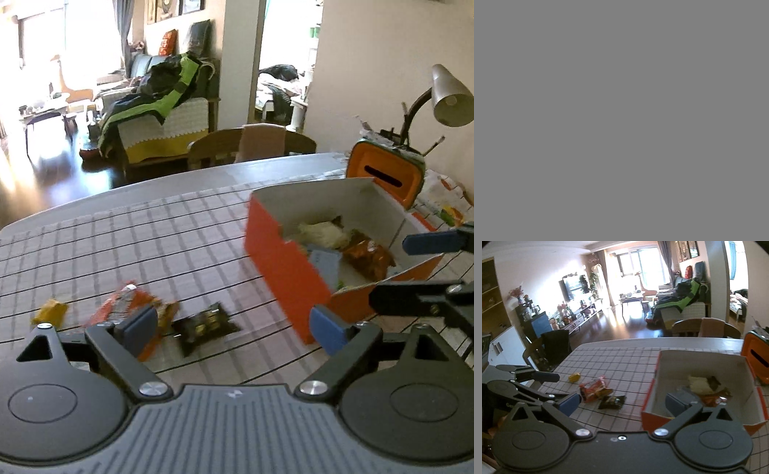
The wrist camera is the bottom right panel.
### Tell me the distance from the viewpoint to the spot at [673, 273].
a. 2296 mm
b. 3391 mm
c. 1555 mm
b. 3391 mm

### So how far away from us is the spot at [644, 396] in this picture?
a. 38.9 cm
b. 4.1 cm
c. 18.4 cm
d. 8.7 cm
a. 38.9 cm

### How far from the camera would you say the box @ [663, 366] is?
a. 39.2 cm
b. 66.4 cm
a. 39.2 cm

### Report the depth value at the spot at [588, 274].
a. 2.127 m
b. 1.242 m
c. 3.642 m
c. 3.642 m

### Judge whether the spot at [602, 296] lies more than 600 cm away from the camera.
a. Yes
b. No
b. No

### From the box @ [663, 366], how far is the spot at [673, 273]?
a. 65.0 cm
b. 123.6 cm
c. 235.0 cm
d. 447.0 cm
d. 447.0 cm

